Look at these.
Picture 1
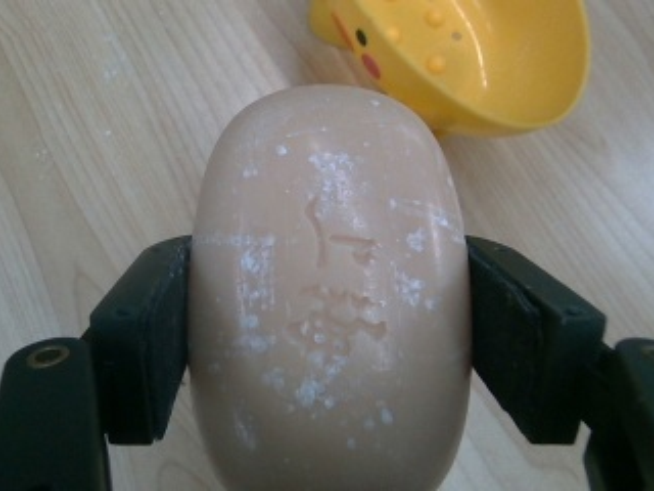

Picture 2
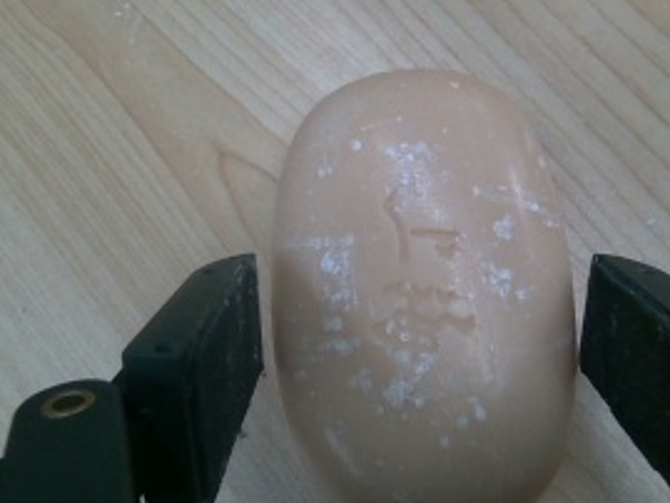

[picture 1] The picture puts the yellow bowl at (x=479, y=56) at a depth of 17.8 cm.
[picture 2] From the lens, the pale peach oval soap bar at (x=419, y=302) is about 7.9 cm away.
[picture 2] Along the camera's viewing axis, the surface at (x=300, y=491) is 11.6 cm out.
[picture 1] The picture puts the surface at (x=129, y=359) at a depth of 6.3 cm.
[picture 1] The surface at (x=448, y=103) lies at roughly 14.2 cm from the camera.
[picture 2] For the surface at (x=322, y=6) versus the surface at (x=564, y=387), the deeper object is the surface at (x=322, y=6).
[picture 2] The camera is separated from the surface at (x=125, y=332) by 13.1 cm.
